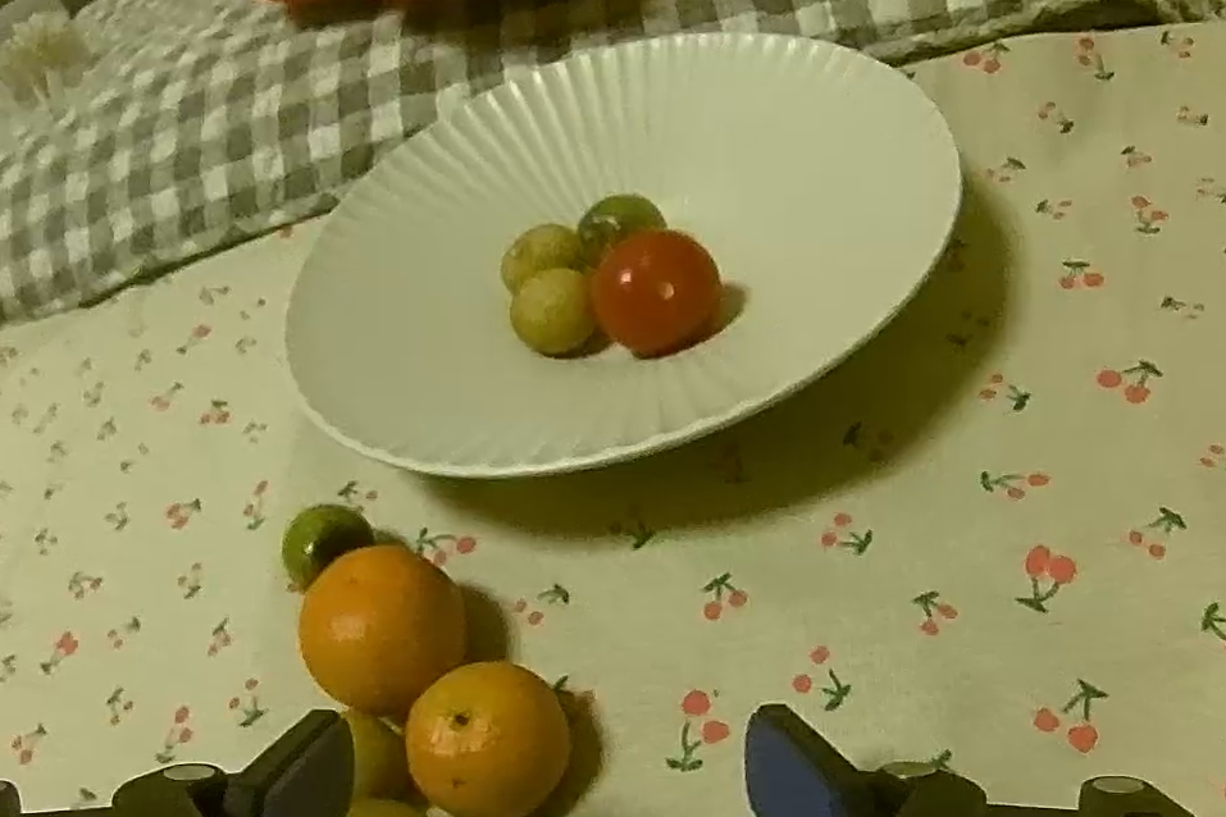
As a diptych made by cutting this image in two, which panel omits the part of the white ribbed plate @ 803,158, left or right? Left
In a mirror-image copy of the picture, is the red tomato @ 653,291 farther right than the green fruit @ 319,533? No
If I poke the right side of the red tomato @ 653,291, as seen in the image, does it move closer to the green fruit @ 319,533? Yes
